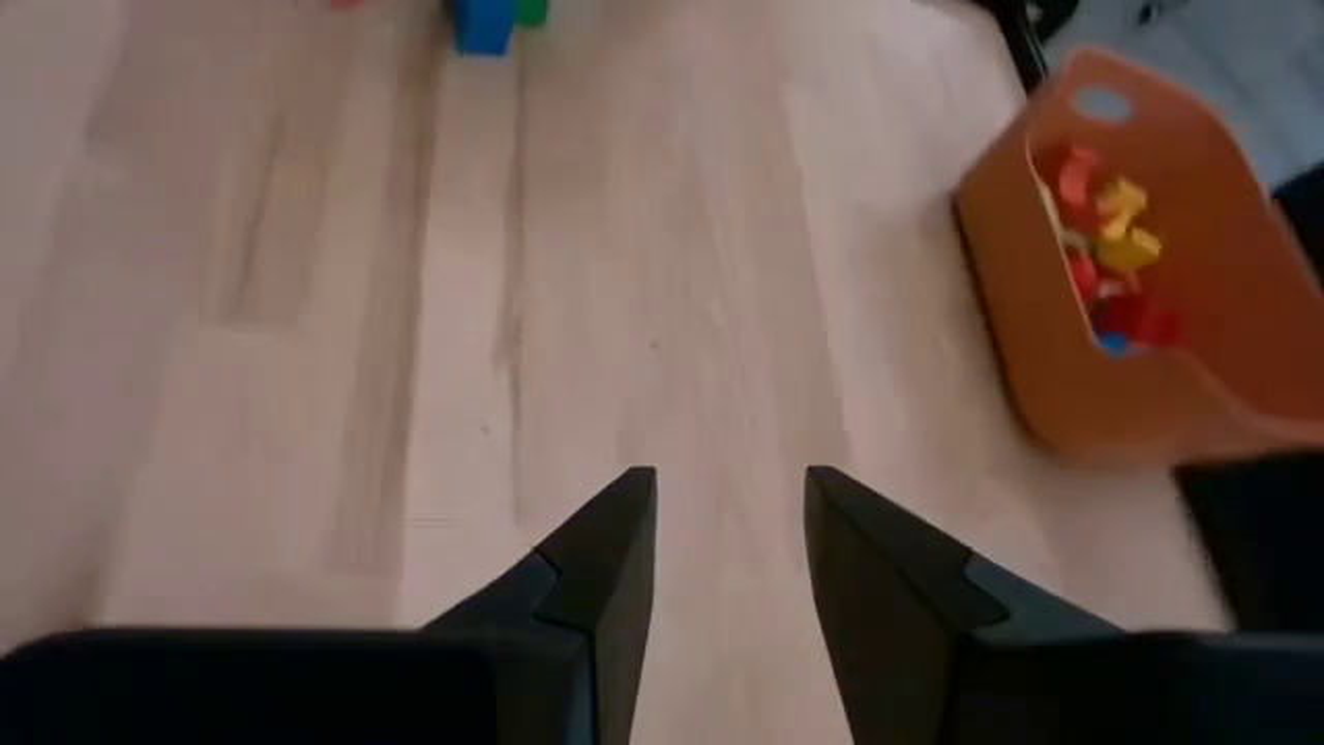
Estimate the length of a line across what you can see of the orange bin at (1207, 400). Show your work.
Physical span ≈ 21.5 cm
Edges: (987, 310), (1284, 221)
Span in pixels = sqrt((1284 - 987)^2 + (310 - 221)^2) = 310 px
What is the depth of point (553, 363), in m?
0.332
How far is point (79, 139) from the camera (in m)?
0.287
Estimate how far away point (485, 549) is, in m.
0.283
